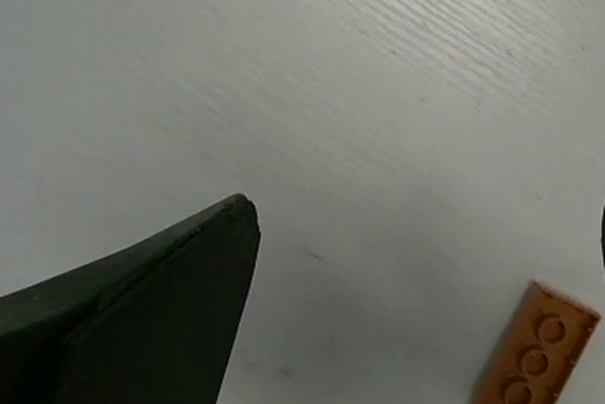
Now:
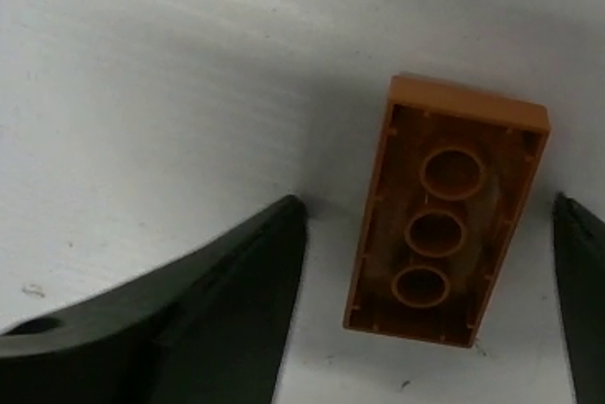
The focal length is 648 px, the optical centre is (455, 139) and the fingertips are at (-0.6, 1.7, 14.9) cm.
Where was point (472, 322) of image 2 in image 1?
out of view
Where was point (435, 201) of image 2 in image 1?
[539, 344]
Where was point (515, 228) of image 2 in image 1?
[575, 365]
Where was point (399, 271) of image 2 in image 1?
[512, 382]
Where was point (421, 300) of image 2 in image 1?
[519, 402]
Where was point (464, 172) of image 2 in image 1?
[556, 330]
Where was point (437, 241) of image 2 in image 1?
[534, 369]
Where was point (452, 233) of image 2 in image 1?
[543, 364]
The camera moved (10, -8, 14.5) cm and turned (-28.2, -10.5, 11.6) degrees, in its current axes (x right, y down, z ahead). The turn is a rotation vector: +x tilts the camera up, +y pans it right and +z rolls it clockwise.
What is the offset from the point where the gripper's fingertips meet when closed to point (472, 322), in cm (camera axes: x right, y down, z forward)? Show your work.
Same point in image 1: out of view, so can't triangulate
Depth ~ 15.6 cm
Right of the camera = (x - centre x) * depth / focal length = (472 - 455) * 15.6 / 648 = 0.4 cm
Down from the camera = (y - centre y) * depth / focal length = (322 - 139) * 15.6 / 648 = 4.4 cm
From the fingertips = (right, down, depth) - fingertips = (0.4, 4.4, 15.6) - (-0.6, 1.7, 14.9) = (1.0, 2.7, 0.7) cm
Is that point where the fingertips would close? no
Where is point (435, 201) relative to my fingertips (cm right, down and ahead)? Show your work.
Same point in image 1: (539, 344)
Lens distortion: small
Without the rotation = (539, 344) rotated by (28.2, 10.5, -11.6) degrees = (670, -14)
Parallax in x = 670 - 435 = 235 px
Pixels from centre = 670 - 455 = 215 px
Depth = (focal length * move right - pixels from centre * move ahead) / parallax = (648 * 10 - 215 * 14.5) / 235 = (6480 - 3117.5) / 235 = 3362.5 / 235 = 14.3 cm
Right of the camera = (x - centre x) * depth / focal length = (435 - 455) * 14.3 / 648 = -0.4 cm
Down from the camera = (y - centre y) * depth / focal length = (201 - 139) * 14.3 / 648 = 1.4 cm
From the fingertips = (right, down, depth) - fingertips = (-0.4, 1.4, 14.3) - (-0.6, 1.7, 14.9) = (0.2, -0.3, -0.6) cm
Is that point where the fingertips would close? yes
